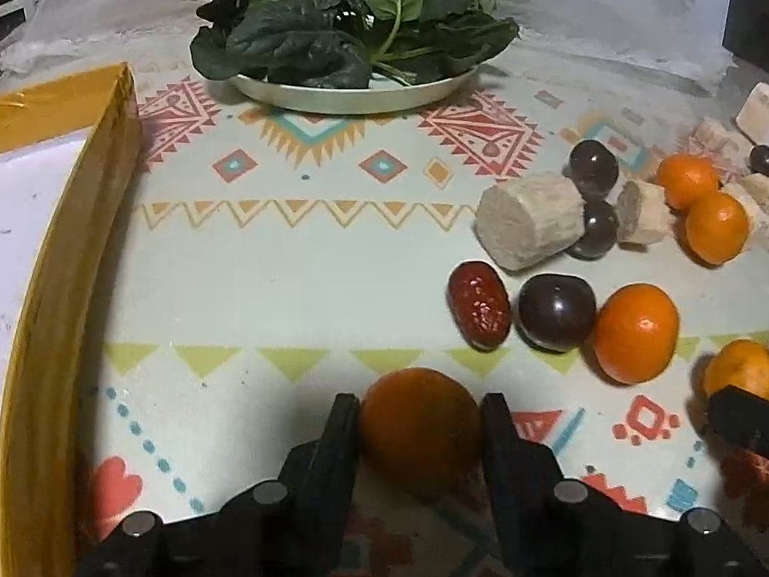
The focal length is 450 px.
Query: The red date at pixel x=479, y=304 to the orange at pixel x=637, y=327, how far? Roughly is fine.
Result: 2 inches
